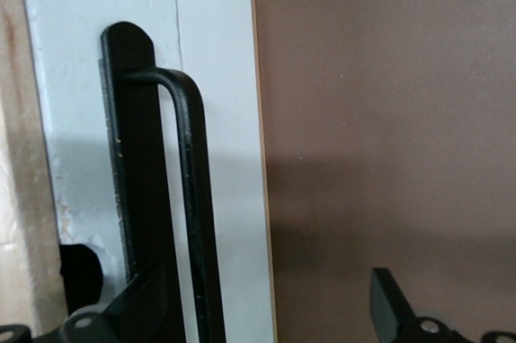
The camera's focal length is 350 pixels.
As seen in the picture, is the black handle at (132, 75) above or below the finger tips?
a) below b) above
b)
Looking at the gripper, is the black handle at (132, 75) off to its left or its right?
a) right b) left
b)
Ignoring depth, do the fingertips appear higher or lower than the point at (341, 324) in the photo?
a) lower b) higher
b)
